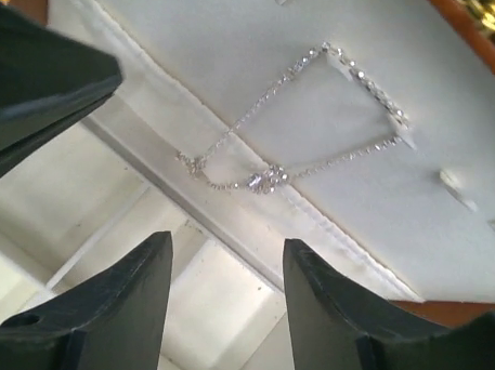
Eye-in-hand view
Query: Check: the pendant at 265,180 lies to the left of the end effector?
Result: No
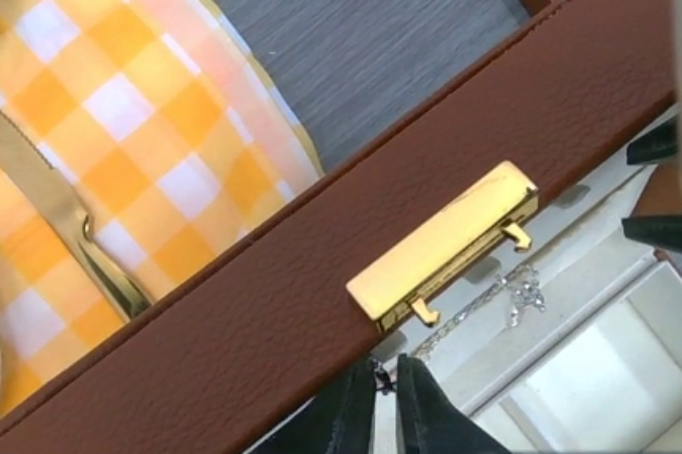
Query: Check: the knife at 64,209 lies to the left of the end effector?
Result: Yes
